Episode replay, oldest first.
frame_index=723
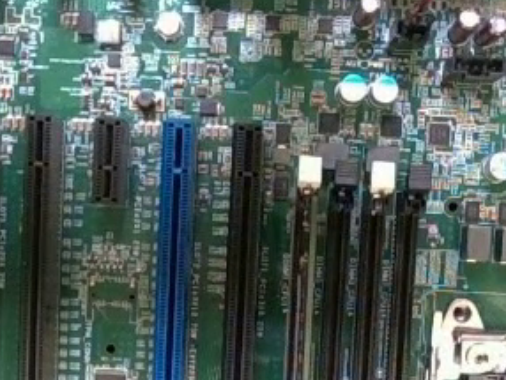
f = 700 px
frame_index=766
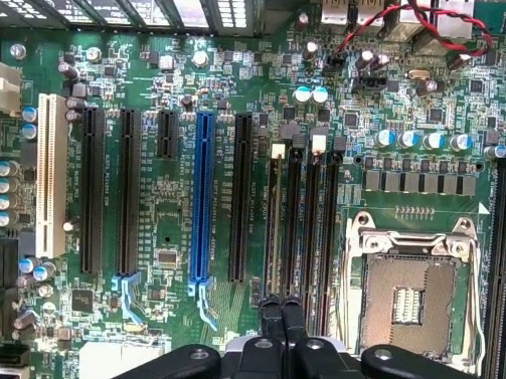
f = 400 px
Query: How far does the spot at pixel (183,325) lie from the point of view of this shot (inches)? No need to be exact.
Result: 9 in
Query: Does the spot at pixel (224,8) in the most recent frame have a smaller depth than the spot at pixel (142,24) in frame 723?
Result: yes
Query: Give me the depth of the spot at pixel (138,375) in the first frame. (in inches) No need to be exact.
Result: 8 in
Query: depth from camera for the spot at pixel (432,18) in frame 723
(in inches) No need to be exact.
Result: 8 in
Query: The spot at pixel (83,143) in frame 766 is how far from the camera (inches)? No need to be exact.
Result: 8 in
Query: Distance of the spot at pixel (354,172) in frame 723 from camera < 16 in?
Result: yes
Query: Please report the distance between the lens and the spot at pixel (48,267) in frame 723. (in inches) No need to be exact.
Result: 8 in
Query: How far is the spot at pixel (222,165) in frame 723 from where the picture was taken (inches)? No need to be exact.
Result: 8 in
